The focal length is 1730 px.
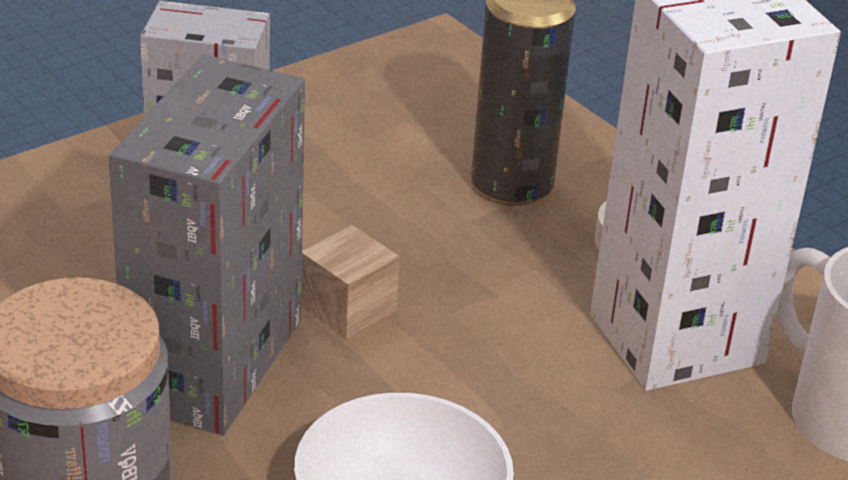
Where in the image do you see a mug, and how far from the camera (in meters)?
[821,351], 0.891 meters

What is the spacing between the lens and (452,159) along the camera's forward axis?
1.117m

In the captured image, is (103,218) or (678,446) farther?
(103,218)

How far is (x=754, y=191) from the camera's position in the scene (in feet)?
2.902

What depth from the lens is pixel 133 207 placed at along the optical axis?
2.719 ft

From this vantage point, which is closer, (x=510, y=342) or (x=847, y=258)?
(x=847, y=258)

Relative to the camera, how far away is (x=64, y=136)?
7.253ft

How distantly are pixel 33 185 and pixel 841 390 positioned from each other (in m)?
0.503

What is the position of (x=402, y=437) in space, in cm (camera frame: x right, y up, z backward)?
(-1.1, -10.1, -88.6)

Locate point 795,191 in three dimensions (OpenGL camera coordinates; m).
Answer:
(0.193, 0.025, -0.896)

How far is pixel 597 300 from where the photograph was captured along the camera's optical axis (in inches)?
38.66

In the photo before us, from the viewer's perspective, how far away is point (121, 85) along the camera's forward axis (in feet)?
7.602

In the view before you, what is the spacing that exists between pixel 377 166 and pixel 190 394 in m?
0.268

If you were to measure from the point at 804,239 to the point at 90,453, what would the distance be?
4.808ft

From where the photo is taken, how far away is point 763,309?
94.1cm

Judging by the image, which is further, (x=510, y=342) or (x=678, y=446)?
(x=510, y=342)

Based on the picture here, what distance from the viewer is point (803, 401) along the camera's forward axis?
91.7 cm

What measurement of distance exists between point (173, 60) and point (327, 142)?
13.2cm
